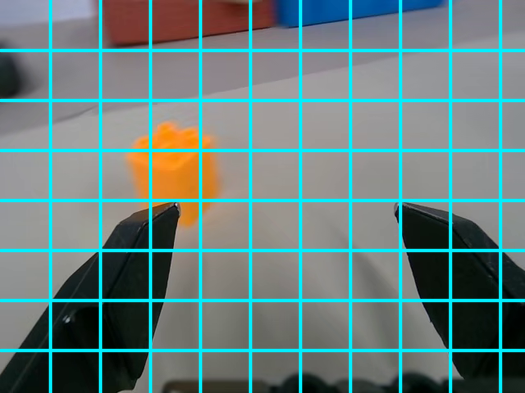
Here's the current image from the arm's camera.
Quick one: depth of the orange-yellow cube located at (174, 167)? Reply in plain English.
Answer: Depth: 15.4 cm.
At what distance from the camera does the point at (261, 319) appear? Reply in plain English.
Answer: It's about 13.1 cm away.
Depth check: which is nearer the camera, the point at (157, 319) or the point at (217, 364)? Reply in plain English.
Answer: The point at (157, 319).
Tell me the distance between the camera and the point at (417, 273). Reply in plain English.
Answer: The camera is 9.1 cm from the point at (417, 273).
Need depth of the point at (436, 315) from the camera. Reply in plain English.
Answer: The depth is 8.1 cm.
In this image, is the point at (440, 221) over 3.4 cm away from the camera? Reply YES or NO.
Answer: YES
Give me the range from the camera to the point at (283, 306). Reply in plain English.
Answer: Approximately 13.6 cm.
